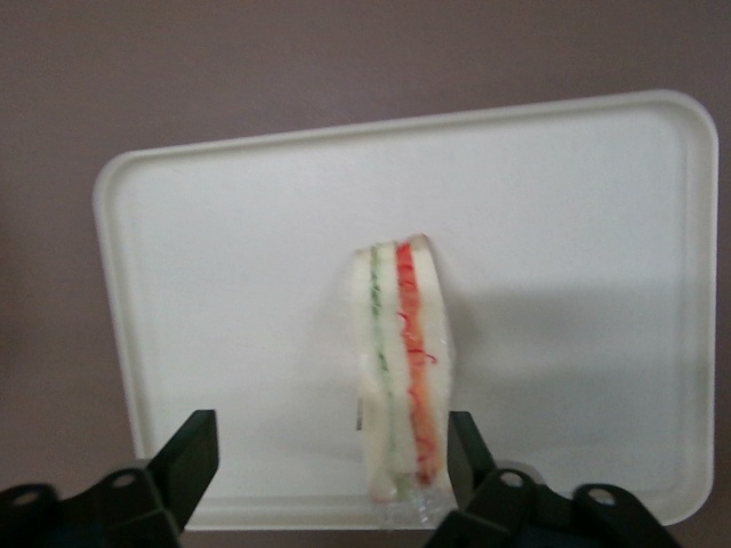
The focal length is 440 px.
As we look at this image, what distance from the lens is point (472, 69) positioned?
0.264 metres

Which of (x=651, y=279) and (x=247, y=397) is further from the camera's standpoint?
(x=247, y=397)

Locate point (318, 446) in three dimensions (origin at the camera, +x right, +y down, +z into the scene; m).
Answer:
(-0.035, 0.116, 0.308)

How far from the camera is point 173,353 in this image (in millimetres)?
309

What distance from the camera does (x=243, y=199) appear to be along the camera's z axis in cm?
28.9

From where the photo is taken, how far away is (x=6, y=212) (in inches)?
12.25

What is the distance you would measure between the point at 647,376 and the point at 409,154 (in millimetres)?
204

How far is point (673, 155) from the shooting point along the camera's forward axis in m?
0.258

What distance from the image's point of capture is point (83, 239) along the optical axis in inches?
12.11

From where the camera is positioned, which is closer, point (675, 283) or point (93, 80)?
point (675, 283)

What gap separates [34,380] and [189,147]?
0.212 metres

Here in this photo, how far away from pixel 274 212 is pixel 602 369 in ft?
0.763

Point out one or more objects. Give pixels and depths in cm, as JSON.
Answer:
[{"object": "sandwich", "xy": [400, 383], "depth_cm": 28.0}]

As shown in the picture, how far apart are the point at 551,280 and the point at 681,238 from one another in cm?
7.9

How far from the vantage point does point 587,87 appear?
0.259 meters

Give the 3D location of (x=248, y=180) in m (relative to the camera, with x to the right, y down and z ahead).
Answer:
(-0.078, -0.064, 0.287)

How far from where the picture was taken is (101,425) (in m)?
0.327
